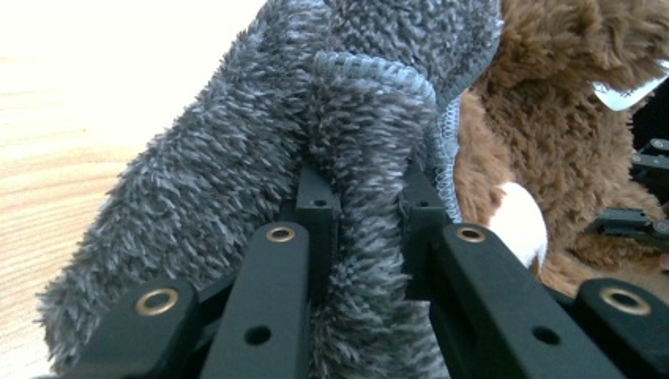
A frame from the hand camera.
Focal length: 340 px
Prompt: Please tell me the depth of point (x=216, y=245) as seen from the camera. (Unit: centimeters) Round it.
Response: 10 cm

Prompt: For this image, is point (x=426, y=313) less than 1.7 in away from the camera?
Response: nope

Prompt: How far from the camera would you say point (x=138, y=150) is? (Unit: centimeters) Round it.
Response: 20 cm

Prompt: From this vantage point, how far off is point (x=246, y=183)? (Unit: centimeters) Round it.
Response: 10 cm

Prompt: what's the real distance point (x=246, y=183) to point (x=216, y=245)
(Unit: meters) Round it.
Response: 0.02 m

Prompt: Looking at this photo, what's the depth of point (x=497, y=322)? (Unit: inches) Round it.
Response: 2 in

